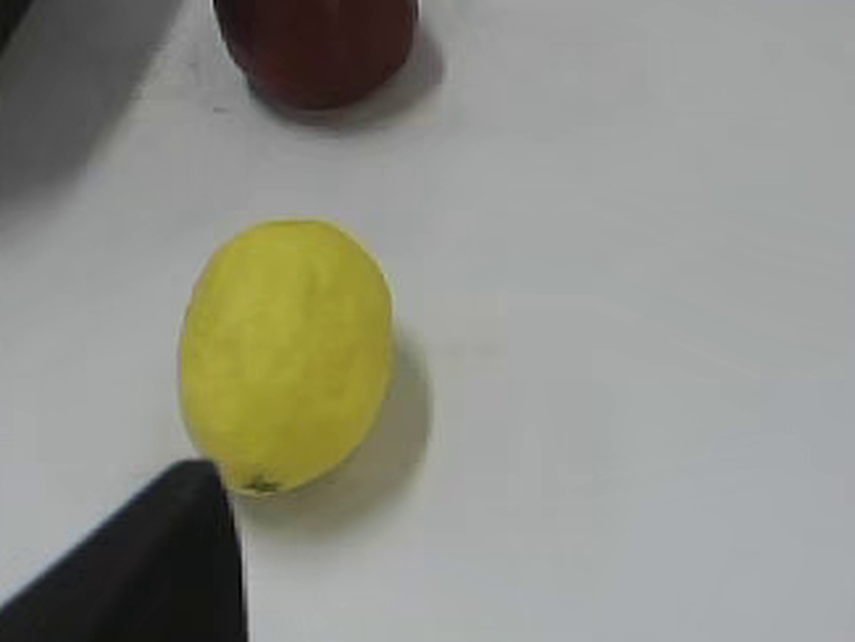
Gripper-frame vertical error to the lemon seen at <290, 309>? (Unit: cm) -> 7.1 centimeters down
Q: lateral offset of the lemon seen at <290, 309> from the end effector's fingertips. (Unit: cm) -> 7.3 centimeters left
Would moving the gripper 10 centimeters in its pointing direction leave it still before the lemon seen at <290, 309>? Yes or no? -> Yes
